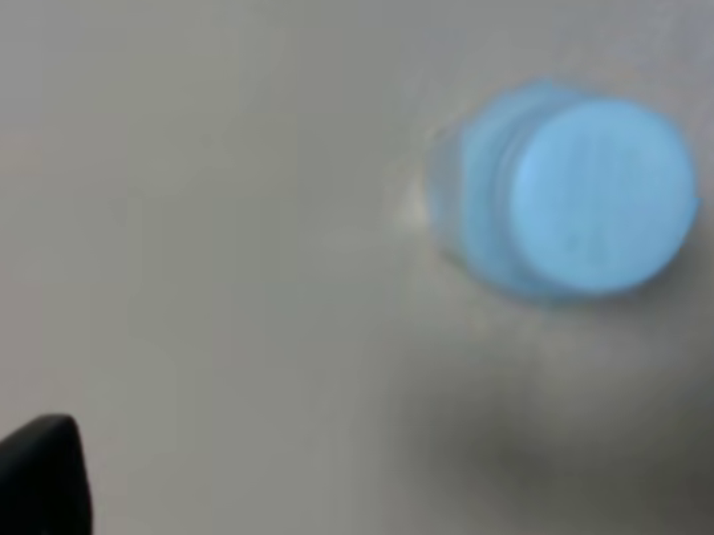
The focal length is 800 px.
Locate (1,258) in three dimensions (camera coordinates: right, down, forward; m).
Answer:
(-0.143, -0.004, 0.334)

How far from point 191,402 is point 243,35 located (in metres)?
0.15

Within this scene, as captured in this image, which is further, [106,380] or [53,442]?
[106,380]

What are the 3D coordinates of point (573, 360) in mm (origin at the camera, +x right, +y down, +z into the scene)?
(92, 39, 338)

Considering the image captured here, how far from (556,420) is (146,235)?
0.614ft

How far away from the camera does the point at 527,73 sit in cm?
33.9

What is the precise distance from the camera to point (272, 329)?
1.103ft

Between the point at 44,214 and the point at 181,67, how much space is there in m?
0.08

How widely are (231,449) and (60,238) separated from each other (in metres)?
0.11

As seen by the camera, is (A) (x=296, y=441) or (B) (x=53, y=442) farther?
(A) (x=296, y=441)

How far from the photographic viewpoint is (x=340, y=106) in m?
0.34

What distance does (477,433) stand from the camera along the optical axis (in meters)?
0.34

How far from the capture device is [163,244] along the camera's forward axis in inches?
13.21

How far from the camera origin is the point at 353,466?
1.102 feet

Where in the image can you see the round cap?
(603, 195)

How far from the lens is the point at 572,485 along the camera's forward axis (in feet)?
1.10

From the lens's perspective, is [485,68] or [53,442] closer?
[53,442]

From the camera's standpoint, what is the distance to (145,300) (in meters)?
0.34
